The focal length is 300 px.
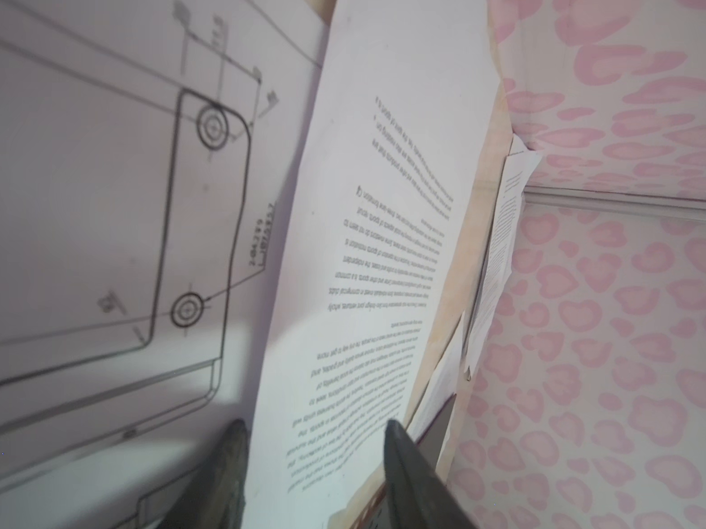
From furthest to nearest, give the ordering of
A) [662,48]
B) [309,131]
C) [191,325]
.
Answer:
[662,48] > [309,131] > [191,325]

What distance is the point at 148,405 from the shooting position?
0.067 m

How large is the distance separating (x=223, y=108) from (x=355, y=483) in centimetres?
22.7

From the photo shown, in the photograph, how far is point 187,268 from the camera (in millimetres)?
68

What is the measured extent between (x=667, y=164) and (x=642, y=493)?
1.959 feet

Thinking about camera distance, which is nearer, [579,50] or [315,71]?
[315,71]

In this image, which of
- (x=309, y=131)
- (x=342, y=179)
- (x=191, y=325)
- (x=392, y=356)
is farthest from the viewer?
(x=392, y=356)

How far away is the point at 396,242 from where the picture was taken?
170 millimetres

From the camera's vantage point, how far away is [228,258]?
0.077 metres

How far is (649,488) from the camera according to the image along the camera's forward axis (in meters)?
0.674

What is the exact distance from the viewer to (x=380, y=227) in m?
0.148

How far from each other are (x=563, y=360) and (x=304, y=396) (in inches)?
31.47

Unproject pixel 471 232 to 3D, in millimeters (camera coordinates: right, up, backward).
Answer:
(119, 31, -328)

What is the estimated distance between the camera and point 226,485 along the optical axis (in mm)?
68

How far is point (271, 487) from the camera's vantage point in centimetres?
12.0

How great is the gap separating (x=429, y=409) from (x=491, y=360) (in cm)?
51.3

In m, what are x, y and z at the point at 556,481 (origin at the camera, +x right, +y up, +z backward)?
(0.450, -0.456, -0.742)

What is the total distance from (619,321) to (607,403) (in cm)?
16.3

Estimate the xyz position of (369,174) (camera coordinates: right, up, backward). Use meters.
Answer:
(0.006, 0.035, -0.128)

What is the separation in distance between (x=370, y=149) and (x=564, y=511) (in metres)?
0.941

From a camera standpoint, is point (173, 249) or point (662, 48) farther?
point (662, 48)

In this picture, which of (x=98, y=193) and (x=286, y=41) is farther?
(x=286, y=41)

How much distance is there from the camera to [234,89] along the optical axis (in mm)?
68
